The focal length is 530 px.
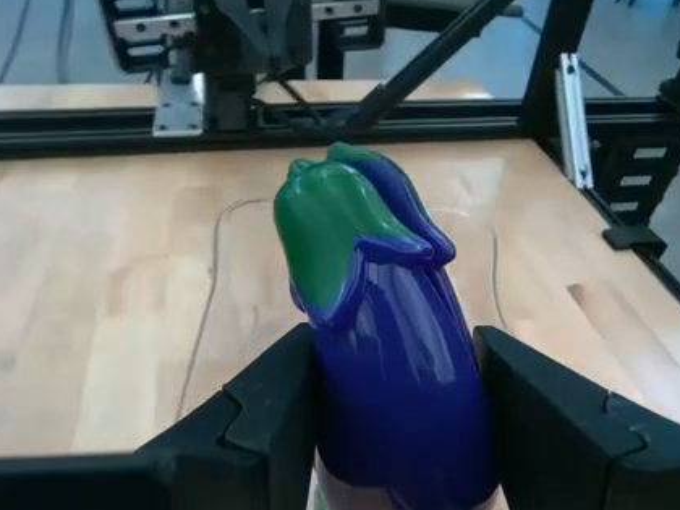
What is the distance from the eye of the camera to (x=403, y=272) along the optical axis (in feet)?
0.290

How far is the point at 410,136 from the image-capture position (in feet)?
2.005

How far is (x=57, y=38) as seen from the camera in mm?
2815

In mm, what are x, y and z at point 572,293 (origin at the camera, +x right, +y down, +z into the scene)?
(197, 33, 435)

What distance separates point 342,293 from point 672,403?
368 millimetres

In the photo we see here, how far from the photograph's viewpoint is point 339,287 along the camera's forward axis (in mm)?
89

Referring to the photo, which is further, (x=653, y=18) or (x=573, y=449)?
(x=653, y=18)

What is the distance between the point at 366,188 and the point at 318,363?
0.032 metres

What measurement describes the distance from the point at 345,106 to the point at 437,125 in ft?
0.374

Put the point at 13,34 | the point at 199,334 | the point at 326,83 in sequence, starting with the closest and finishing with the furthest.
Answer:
1. the point at 199,334
2. the point at 326,83
3. the point at 13,34

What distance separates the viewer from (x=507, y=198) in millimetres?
539

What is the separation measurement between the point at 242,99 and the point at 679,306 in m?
0.459

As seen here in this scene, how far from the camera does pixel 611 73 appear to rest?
293.0cm

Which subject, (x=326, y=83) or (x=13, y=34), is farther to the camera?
(x=13, y=34)

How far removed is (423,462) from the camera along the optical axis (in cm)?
8.5

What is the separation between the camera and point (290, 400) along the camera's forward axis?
73 millimetres

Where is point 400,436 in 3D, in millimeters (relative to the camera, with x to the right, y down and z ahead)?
(10, 30, 85)
